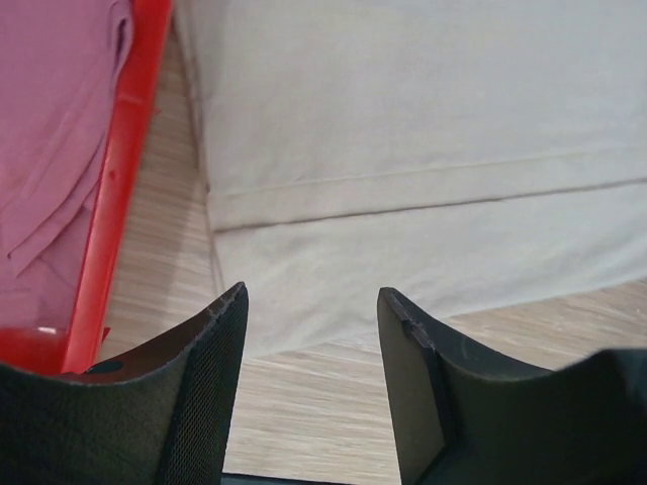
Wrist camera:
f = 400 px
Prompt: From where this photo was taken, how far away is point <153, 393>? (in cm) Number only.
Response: 6.4

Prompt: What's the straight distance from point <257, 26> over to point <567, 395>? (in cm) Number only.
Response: 26.3

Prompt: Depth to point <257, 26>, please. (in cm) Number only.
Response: 24.6

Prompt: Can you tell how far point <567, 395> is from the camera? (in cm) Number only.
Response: 4.3

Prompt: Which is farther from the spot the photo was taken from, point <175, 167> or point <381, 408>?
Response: point <381, 408>

